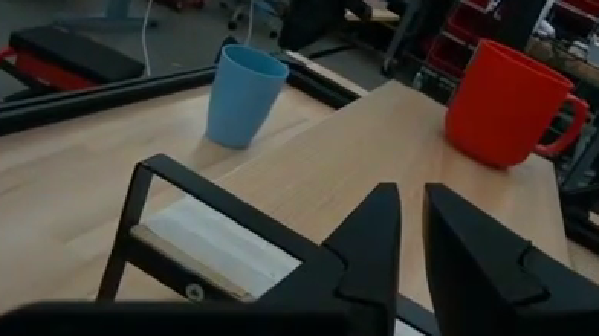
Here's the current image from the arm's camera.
Q: What is the forward (approach-axis) distance from the jaw tips to the red mug?
Options: 30 cm | 50 cm | 18 cm
A: 30 cm
Q: am I lined up on the red mug to within 5 cm
Options: Yes | No
A: No
